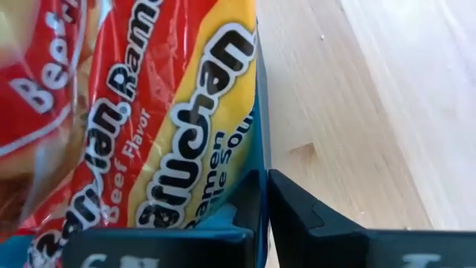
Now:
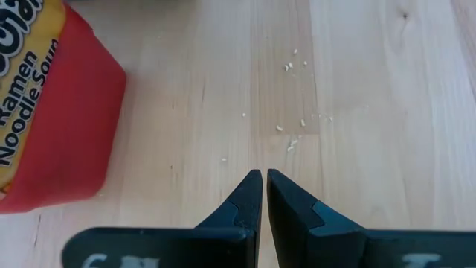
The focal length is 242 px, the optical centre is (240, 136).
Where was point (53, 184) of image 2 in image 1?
out of view
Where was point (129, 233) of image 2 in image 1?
on the gripper
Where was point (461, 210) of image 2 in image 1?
out of view
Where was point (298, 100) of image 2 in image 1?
out of view
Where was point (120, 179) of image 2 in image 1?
out of view
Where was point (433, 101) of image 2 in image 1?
out of view
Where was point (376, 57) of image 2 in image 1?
out of view
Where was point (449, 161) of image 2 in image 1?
out of view
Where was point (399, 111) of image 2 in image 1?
out of view
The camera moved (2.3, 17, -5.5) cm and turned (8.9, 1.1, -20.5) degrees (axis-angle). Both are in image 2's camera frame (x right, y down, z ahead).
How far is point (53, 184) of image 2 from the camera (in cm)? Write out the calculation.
In image 1: out of view, so can't triangulate
Depth ≈ 13.7 cm
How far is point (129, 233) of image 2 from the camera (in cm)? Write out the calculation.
In image 1: it moves with the camera, so can't triangulate
Depth ≈ 3.5 cm
